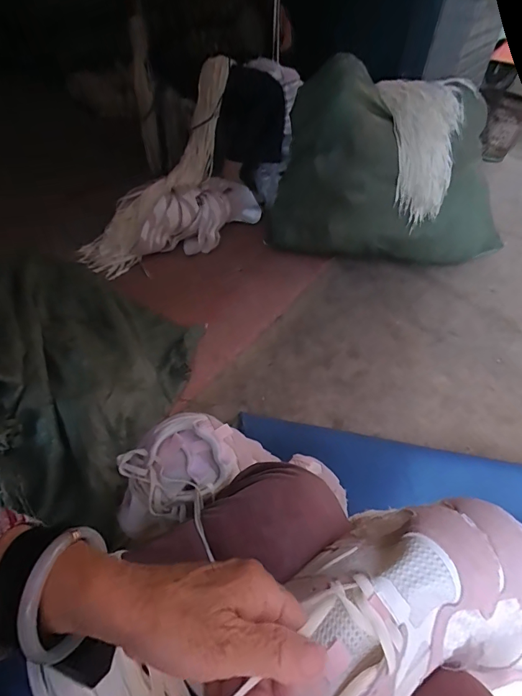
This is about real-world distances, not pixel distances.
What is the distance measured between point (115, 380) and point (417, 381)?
2.572 feet

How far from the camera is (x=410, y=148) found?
115.9cm

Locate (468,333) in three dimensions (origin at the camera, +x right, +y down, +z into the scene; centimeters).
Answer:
(65.5, -4.6, 124.9)

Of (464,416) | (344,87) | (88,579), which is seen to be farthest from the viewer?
(344,87)

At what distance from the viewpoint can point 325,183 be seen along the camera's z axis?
4.012 ft

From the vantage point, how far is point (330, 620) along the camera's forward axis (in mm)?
263

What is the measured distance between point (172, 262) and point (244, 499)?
1128 millimetres

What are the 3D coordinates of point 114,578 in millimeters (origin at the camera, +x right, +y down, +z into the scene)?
(-79, 125, 215)

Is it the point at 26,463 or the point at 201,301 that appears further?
the point at 201,301

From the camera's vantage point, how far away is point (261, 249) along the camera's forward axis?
1.415 meters

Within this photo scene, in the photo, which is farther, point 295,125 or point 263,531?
point 295,125

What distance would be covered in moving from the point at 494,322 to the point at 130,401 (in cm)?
117.6

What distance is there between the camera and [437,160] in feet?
3.884

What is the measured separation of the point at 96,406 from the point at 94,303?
15.07 inches

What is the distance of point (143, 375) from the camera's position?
772 millimetres

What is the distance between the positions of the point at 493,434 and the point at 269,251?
886mm

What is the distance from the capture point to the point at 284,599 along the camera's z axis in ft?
0.768

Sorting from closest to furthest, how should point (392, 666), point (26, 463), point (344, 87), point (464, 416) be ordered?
point (392, 666), point (26, 463), point (464, 416), point (344, 87)

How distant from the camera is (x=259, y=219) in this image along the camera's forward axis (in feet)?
5.100

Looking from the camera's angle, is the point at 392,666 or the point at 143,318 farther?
the point at 143,318

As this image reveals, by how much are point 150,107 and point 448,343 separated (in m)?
1.556

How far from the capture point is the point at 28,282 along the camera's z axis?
99.6cm

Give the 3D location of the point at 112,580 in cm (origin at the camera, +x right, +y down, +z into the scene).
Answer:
(-8.0, 12.6, 21.4)
